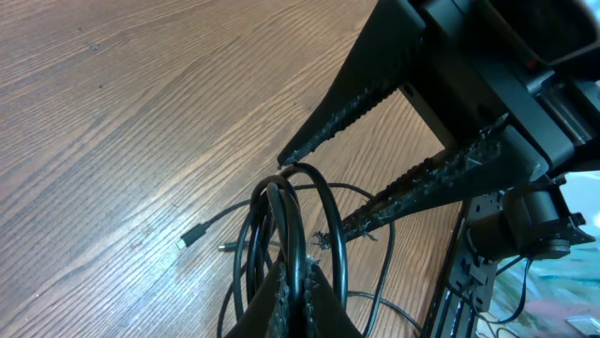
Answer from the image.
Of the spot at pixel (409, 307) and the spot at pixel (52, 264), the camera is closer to the spot at pixel (52, 264).
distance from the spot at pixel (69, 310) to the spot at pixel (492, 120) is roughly 36 cm
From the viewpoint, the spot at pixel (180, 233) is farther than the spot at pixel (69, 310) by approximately 7 cm.
